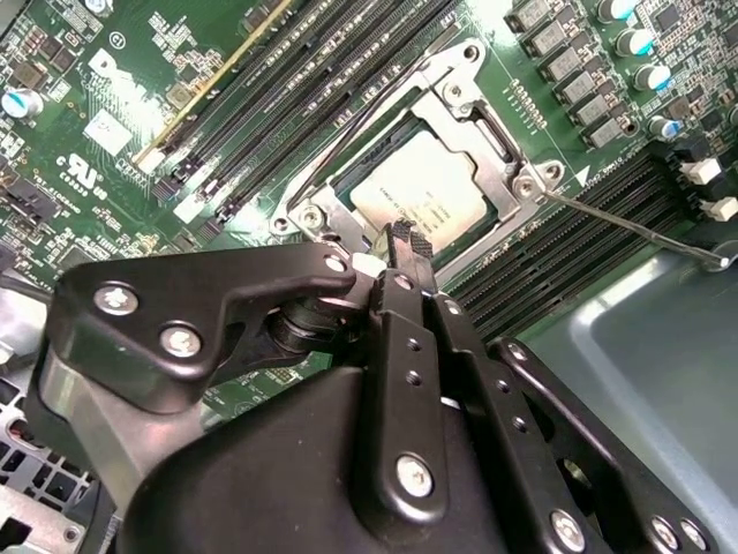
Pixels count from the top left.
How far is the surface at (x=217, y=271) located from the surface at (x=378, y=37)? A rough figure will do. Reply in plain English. The surface at (x=217, y=271) and the surface at (x=378, y=37) sit about 11 cm from each other.
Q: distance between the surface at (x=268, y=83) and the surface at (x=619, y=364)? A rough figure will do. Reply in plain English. The 3D distance between the surface at (x=268, y=83) and the surface at (x=619, y=364) comes to 17 cm.
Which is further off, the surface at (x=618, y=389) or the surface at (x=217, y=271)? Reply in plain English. When the surface at (x=618, y=389) and the surface at (x=217, y=271) are compared by camera distance, the farther is the surface at (x=618, y=389).
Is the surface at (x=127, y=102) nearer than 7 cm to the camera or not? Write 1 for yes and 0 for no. 0
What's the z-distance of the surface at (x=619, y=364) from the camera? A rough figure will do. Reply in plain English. From the lens, the surface at (x=619, y=364) is about 18 cm away.
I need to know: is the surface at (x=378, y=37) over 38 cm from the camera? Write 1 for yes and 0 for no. 0
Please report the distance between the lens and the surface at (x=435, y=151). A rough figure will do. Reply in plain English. In this image, the depth of the surface at (x=435, y=151) is roughly 17 cm.
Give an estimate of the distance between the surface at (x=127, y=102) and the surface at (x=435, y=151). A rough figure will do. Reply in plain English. In the real scene, the surface at (x=127, y=102) and the surface at (x=435, y=151) are separated by 11 cm, point to point.
